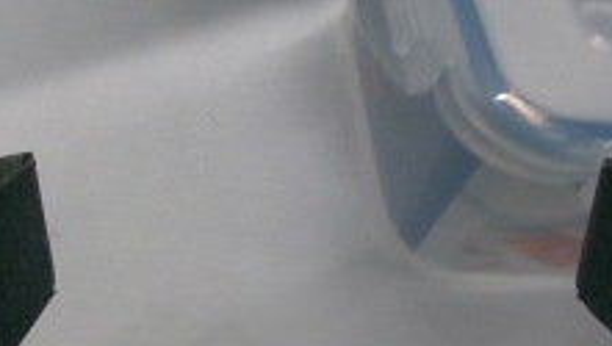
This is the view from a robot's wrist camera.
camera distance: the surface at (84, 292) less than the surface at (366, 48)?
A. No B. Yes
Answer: B. Yes
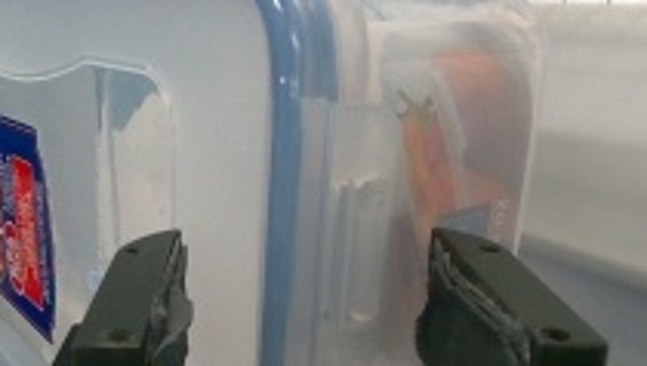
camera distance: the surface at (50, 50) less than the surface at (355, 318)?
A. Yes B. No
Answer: B. No
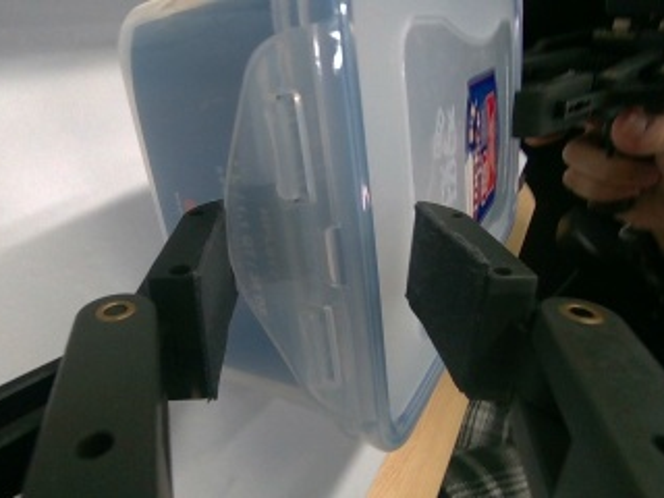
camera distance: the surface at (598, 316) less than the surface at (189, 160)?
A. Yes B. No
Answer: A. Yes
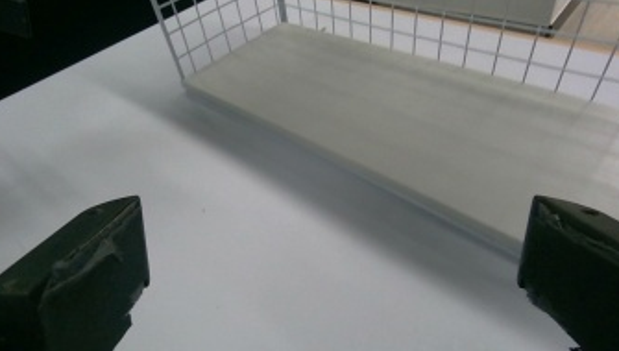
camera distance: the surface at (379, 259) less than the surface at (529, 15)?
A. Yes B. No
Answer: A. Yes
